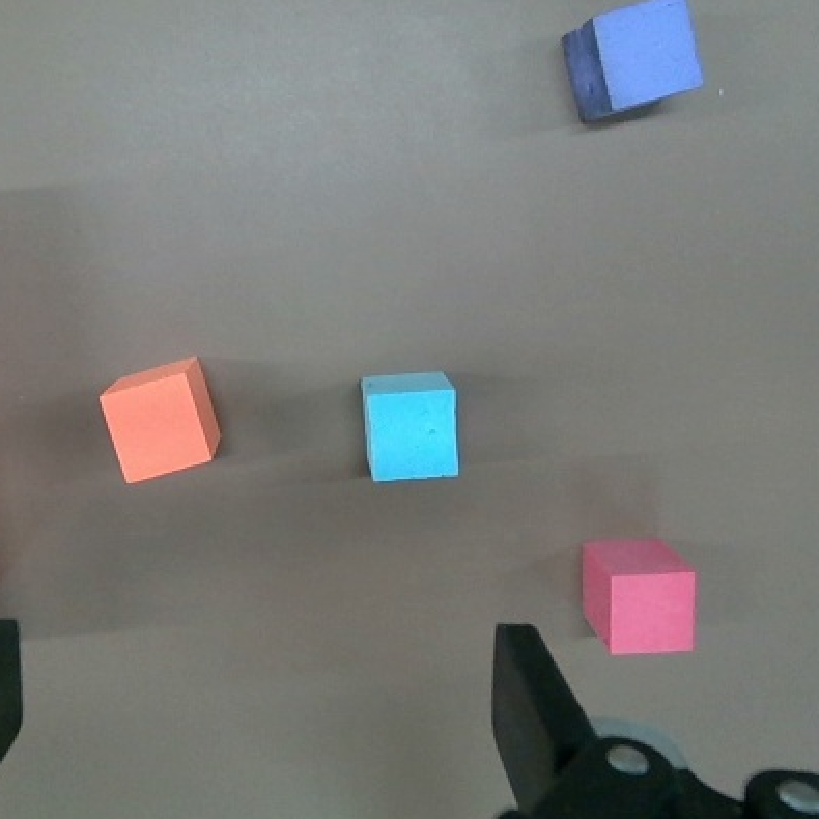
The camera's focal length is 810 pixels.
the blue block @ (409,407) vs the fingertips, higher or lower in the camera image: higher
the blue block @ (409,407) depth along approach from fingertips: 36 centimeters
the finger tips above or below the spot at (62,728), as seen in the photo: above
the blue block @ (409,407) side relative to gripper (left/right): right
